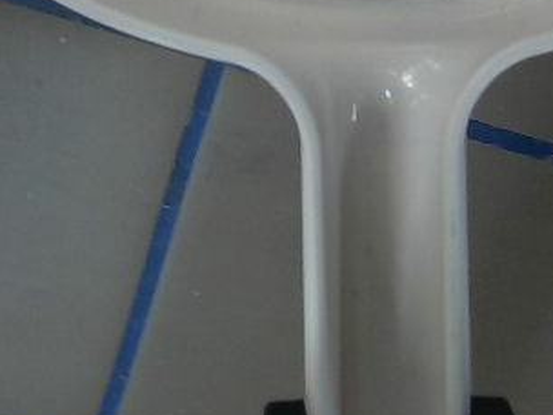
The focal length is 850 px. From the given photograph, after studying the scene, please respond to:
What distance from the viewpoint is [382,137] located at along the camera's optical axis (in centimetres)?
14.9

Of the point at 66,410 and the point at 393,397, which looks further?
the point at 66,410

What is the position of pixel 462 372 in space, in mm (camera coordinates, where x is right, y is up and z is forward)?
(31, -28, 143)

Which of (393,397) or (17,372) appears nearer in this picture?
(393,397)

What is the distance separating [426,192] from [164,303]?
333mm

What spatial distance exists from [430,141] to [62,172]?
1.079 feet

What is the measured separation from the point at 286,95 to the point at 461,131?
3.1cm

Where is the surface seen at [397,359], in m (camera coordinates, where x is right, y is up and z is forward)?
(0.021, -0.026, 0.146)

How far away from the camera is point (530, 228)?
17.06 inches

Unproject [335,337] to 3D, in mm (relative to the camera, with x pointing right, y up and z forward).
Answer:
(10, -22, 147)

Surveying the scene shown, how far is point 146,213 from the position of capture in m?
0.45

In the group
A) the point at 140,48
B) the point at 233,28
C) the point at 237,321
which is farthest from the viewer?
the point at 237,321

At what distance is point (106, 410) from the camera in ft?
1.60

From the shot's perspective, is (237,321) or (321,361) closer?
(321,361)

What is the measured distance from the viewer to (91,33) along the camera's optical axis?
422 mm

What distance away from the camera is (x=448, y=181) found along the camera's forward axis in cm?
14.5

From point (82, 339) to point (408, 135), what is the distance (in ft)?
1.19

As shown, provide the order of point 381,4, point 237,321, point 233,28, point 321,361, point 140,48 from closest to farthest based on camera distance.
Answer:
point 321,361 < point 233,28 < point 381,4 < point 140,48 < point 237,321

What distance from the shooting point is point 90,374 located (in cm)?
48.1

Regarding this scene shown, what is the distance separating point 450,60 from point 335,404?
63mm

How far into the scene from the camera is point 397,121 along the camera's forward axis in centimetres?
14.9

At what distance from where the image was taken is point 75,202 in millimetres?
450

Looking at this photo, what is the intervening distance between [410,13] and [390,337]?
0.235 feet
